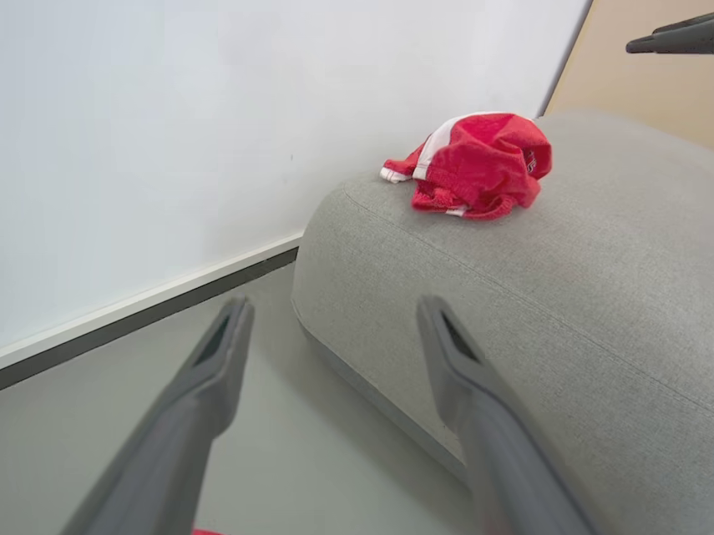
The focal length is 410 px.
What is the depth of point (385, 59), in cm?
80.6
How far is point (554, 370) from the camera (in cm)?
38.8
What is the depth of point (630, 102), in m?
1.345
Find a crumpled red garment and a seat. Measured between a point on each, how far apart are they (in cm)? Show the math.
Crumpled red garment: pixel (475, 167), depth ≈ 43.8 cm
Seat: pixel (542, 318), depth ≈ 40.0 cm
Gap in the image plane ≈ 16.9 cm
Depth gap = 43.8 - 40.0 = 3.8 cm
Total distance = √(gap in the image plane² + depth gap²) = √(16.9² + 3.8²) = 17.3 cm
